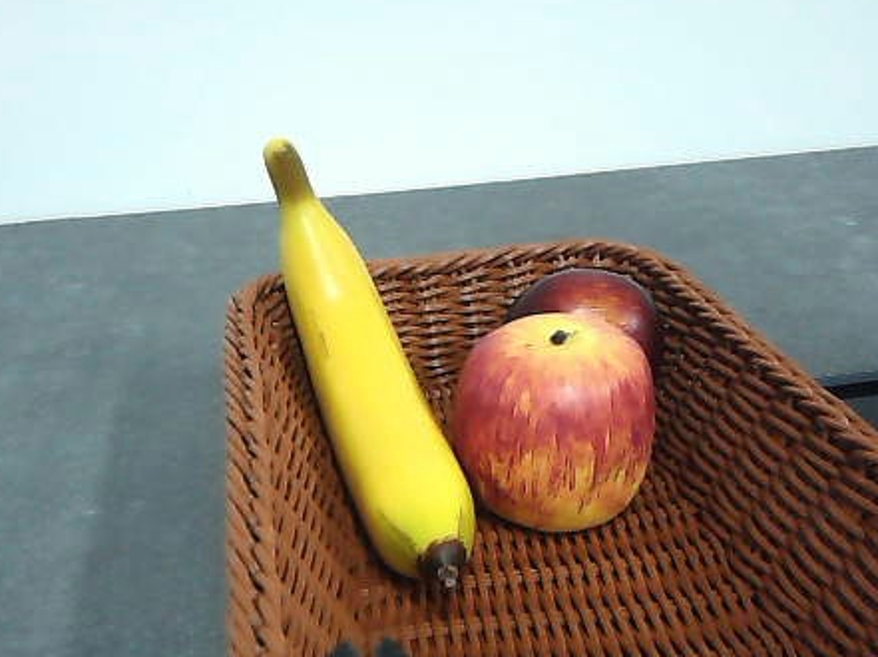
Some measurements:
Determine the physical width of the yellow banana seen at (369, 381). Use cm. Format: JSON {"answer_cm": 3.8}
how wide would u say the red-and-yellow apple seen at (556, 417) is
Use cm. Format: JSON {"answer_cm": 6.8}
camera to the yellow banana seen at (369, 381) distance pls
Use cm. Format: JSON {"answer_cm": 33.0}
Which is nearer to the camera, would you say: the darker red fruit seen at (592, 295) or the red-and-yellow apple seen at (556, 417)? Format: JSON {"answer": "red-and-yellow apple"}
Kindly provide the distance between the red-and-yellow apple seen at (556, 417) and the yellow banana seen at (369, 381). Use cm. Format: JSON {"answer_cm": 7.3}
